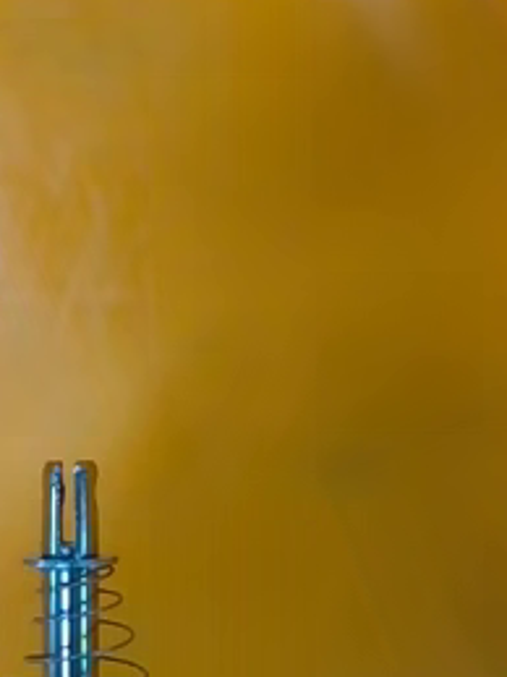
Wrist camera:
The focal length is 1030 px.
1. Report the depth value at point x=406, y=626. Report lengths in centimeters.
16.0
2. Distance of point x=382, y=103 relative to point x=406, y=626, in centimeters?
7.7
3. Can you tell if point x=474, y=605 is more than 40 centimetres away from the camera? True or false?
False.
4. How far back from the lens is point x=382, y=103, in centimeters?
15.1
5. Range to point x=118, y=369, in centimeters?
14.8
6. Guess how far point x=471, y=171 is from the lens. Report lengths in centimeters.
15.4
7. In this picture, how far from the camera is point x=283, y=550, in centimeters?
15.5
